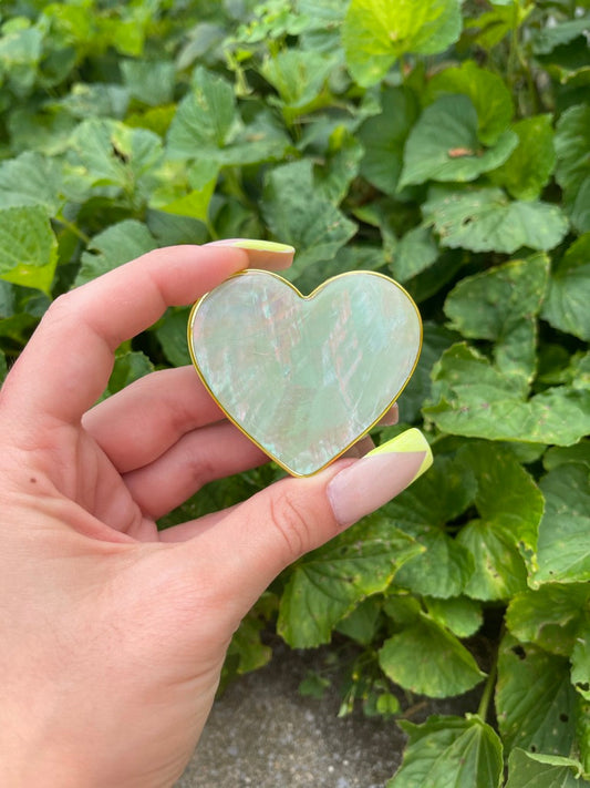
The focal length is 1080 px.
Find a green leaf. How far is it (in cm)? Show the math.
Position in the image: (431, 532)
Opposite edges: (432, 595), (438, 457)
Span in the image = sqrt((438 - 432)^2 + (595 - 457)^2) = 138 px
Real span: about 6.4 cm
Depth = focal length * real span / span in the image = 1080 * 6.4 / 138 = 50.1 cm
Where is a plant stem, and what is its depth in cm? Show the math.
Position in the image: (488, 691)
Opposite edges: (482, 718), (497, 654)
Span in the image = sqrt((497 - 482)^2 + (718 - 654)^2) = 66 px
Real span: about 3.0 cm
Depth = focal length * real span / span in the image = 1080 * 3.0 / 66 = 49.1 cm
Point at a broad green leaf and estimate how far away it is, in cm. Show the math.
Position in the image: (494, 221)
Opposite edges: (423, 213), (567, 229)
Span in the image = sqrt((567 - 423)^2 + (229 - 213)^2) = 145 px
Real span: about 7.1 cm
Depth = focal length * real span / span in the image = 1080 * 7.1 / 145 = 52.9 cm
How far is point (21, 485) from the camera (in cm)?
38.6
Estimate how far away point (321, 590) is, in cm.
47.5
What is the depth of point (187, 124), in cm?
57.8
